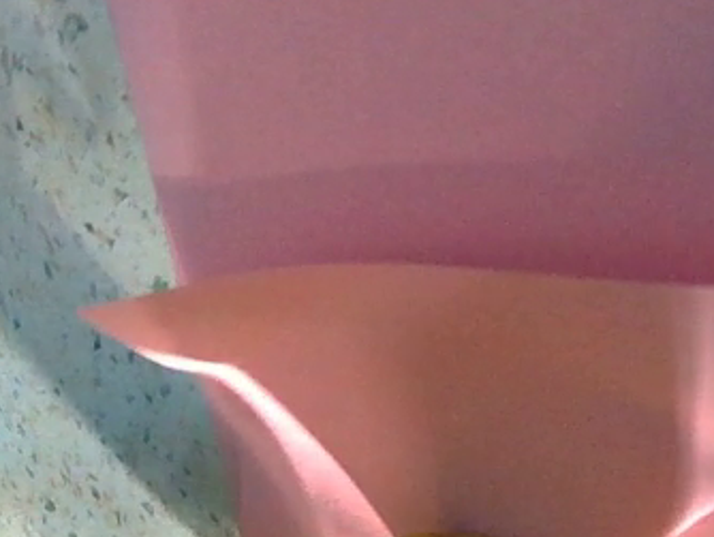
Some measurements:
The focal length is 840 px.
Query: Work out how far pixel x=116, y=191 is from the camera's viewpoint. Answer in centimetres. Reply in plain English.
Result: It's about 11.9 cm away.
Query: Say the depth of pixel x=154, y=50. Answer in centimetres. Reply in plain English.
Result: 10.5 cm.
Query: I want to know how far pixel x=445, y=416 is from the camera. Answer in centimetres. Reply in plain English.
Result: Estimated at 8.9 cm.
Query: Does the camera see pixel x=163, y=114 from a shorter distance than pixel x=520, y=366? Yes or no?
Result: no
Query: If I'm looking through this camera, how far away is pixel x=520, y=384? Answer in centimetres. Reply in plain English.
Result: Looks like 8.1 cm.
Query: Is pixel x=482, y=279 more than 10 cm from where the picture was taken? Yes or no?
Result: no
